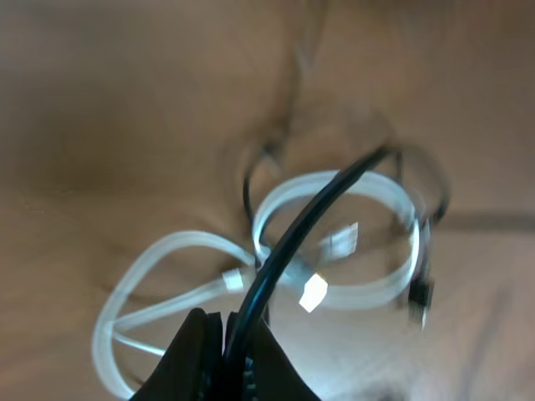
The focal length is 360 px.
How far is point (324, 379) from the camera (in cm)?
26.6
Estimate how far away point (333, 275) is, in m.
0.279
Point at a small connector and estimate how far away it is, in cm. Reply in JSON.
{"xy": [421, 284], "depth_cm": 28.4}
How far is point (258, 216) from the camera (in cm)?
28.0
